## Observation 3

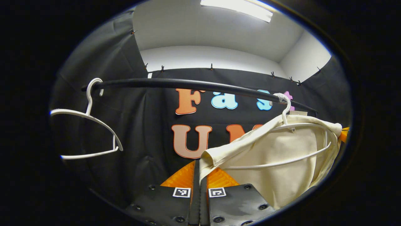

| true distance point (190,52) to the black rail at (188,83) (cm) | 174 |
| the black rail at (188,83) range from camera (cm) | 16 |
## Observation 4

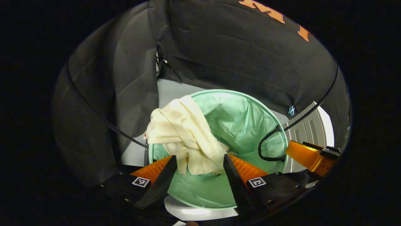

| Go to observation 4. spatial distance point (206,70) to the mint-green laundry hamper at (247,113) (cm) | 61 |
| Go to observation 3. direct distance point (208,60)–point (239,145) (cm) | 162 |
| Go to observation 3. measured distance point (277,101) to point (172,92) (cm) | 86 |
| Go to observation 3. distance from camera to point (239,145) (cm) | 14 |
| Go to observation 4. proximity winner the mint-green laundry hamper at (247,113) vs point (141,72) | mint-green laundry hamper at (247,113) |
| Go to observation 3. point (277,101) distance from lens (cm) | 20 |
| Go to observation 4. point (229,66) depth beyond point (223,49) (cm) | 12 |
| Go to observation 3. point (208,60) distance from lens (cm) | 139 |
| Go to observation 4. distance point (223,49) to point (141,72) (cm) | 60 |
